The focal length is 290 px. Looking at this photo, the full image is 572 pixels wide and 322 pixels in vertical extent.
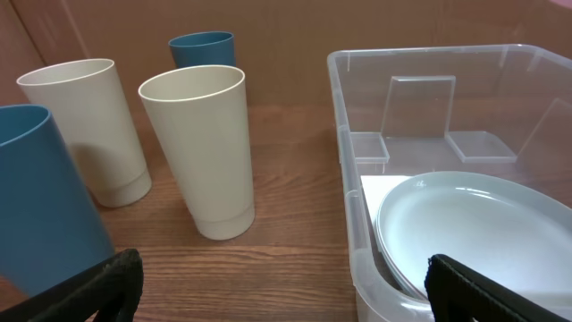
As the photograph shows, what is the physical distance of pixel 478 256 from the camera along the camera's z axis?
0.263 meters

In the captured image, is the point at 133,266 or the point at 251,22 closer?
the point at 133,266

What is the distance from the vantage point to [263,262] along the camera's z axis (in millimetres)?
288

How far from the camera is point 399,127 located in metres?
0.457

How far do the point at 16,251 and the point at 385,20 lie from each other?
577 millimetres

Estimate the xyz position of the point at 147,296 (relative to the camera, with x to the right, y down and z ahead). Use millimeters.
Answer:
(-129, 124, 266)

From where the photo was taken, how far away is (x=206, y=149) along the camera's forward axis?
0.793 feet

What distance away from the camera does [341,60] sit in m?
0.411

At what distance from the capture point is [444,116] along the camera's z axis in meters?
0.442

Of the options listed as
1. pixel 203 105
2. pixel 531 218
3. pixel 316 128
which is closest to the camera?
pixel 203 105

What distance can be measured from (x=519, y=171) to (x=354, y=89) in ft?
0.804

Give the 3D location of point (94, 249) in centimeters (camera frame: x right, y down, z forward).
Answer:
(-16.9, 7.7, 25.2)

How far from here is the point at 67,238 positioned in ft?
0.746

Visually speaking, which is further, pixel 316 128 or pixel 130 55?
pixel 130 55

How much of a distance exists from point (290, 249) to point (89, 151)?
0.244 metres

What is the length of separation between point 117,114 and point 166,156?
0.111 m

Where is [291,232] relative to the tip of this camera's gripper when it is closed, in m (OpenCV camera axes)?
(0.006, 0.043, 0.224)

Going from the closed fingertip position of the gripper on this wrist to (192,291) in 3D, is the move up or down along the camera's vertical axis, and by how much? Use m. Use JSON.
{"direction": "down", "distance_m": 0.086}

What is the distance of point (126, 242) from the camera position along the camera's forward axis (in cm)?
32.1

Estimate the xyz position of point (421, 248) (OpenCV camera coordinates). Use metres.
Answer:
(0.127, 0.082, 0.274)

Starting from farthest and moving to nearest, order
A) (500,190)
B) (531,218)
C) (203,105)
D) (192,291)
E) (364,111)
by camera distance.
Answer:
(364,111) > (500,190) > (531,218) > (192,291) > (203,105)

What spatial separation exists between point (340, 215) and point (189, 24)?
0.443 metres

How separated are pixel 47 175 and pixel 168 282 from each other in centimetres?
14.0

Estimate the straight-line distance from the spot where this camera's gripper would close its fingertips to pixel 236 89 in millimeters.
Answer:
171

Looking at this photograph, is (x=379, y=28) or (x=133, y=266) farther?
(x=379, y=28)

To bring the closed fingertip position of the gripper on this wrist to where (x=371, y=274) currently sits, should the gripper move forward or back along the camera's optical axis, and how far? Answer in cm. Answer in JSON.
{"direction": "forward", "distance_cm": 3.8}

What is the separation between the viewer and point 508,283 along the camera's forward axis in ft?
0.785
